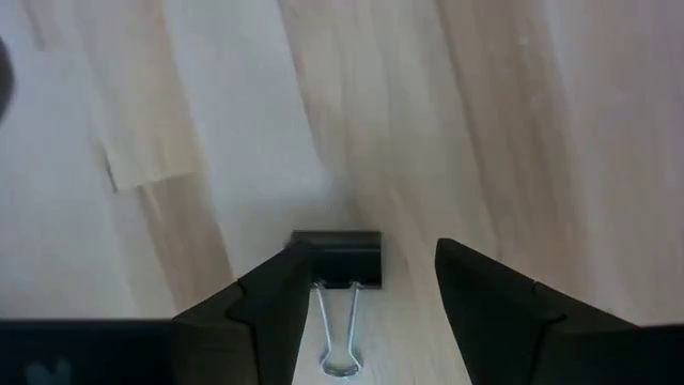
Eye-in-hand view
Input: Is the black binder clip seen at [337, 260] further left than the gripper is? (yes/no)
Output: yes
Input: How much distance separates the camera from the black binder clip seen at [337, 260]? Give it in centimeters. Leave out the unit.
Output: 11.8
